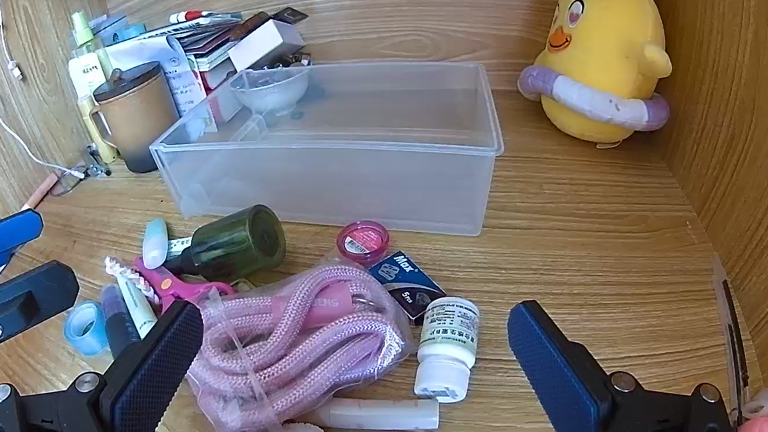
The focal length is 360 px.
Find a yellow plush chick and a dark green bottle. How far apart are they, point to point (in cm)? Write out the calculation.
Yellow plush chick: pixel (606, 30), depth ≈ 22.7 cm
Dark green bottle: pixel (239, 244), depth ≈ 20.8 cm
Offset in the image plane ≈ 33.3 cm
Depth offset = 22.7 - 20.8 = 1.9 cm
Total distance = √(offset in the image plane² + depth offset²) = √(33.3² + 1.9²) = 33.4 cm
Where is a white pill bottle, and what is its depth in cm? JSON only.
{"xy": [450, 321], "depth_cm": 16.6}
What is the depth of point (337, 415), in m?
0.15
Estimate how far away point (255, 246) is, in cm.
20.8
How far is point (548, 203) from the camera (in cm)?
26.0
